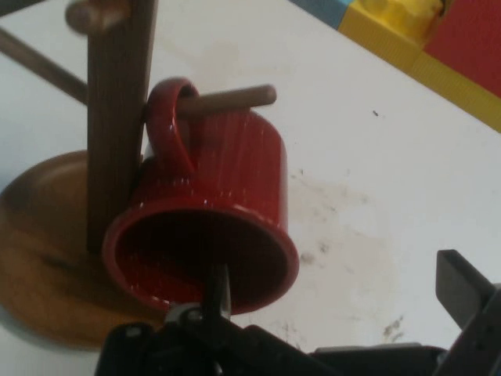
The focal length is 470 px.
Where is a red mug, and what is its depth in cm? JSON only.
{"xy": [207, 205], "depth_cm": 21.4}
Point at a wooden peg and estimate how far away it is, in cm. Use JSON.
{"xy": [89, 17], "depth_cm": 15.6}
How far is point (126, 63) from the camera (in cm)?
19.6
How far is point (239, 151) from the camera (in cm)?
24.7
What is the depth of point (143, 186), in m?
0.236
